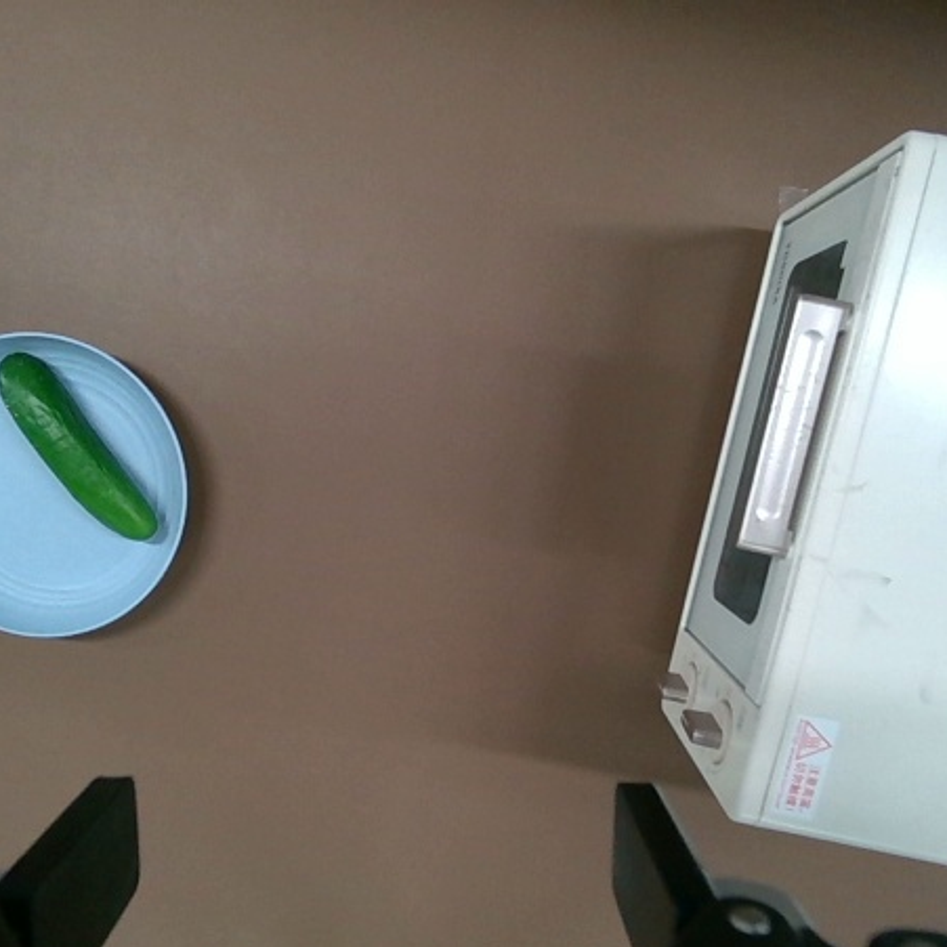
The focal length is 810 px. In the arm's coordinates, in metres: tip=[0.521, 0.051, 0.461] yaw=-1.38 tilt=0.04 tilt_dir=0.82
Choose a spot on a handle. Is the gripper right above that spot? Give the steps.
Handle: pixel (796, 418)
Where the gripper would land: (448, 517)
Gap right in the picture ≈ 0.186 m
Gap up in the picture ≈ 0.068 m
Picture right, in the arm's axes = (cos(yaw), sin(yaw)) = (cos(-1.38), sin(-1.38)) = (0.190, -0.982)
Picture up, in the arm's axes = (-sin(yaw), cos(yaw)) = (0.982, 0.190)
Move = gap right × picture right + gap up × picture up = 0.186 × (0.190, -0.982) + 0.068 × (0.982, 0.190) = (0.102, -0.170) m
New position = tip + move = (0.521, 0.051) + (0.102, -0.170) = (0.623, -0.119) m
Distance to move = √(0.102² + (-0.170)²) = 0.198 m
Lined up (within 0.02 m)? 0.198 ≥ 0.02, so no
